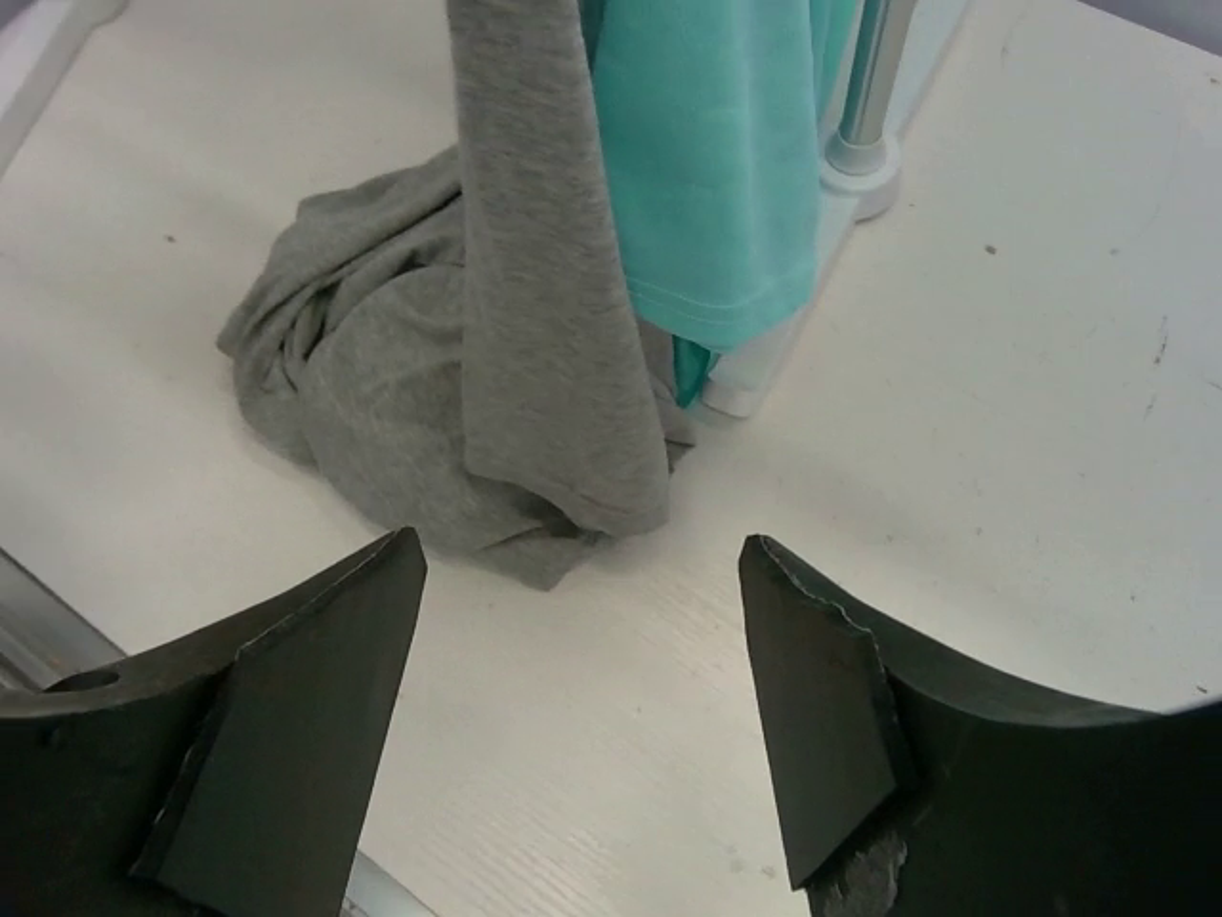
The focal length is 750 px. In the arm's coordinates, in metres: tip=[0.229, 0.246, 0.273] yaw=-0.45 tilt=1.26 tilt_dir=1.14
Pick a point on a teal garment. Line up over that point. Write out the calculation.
Teal garment: pixel (711, 86)
Spot straight below the gripper: (633, 682)
Offset right in the picture ≈ 0.031 m
Offset up in the picture ≈ 0.119 m
Picture right, in the arm's axes = (cos(yaw), sin(yaw)) = (cos(-0.45), sin(-0.45)) = (0.900, -0.435)
Picture up, in the arm's axes = (-sin(yaw), cos(yaw)) = (0.435, 0.900)
Move = offset right × picture right + offset up × picture up = 0.031 × (0.900, -0.435) + 0.119 × (0.435, 0.900) = (0.080, 0.094) m
New position = tip + move = (0.229, 0.246) + (0.080, 0.094) = (0.309, 0.340) m
Distance to move = √(0.080² + 0.094²) = 0.123 m
Already lined up (within 0.02 m)? 0.123 ≥ 0.02, so no
